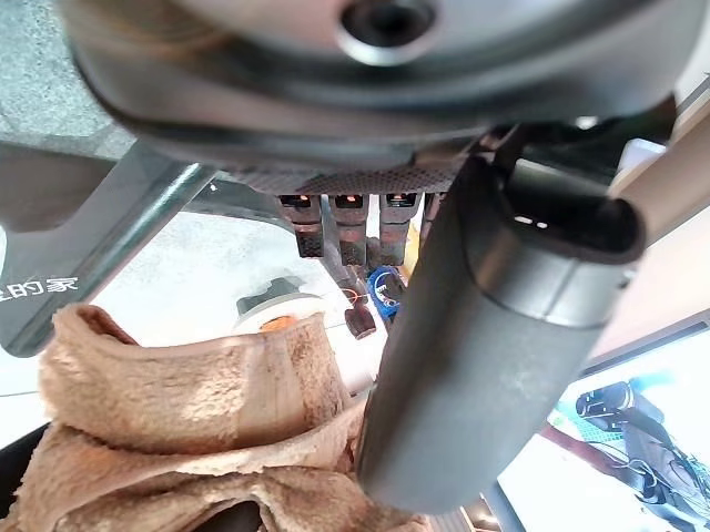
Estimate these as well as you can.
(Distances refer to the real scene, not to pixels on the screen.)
The point at [246, 159] and the point at [60, 295] sit about 47.1 centimetres from each other.
Taking the point at [412, 471] as the reference, the point at [60, 295] is farther away by 30.7 centimetres.
For the point at [418, 392] versus the point at [366, 492], closer to the camera is the point at [418, 392].
Measured from the camera, the point at [539, 84] is 4.6 centimetres away.
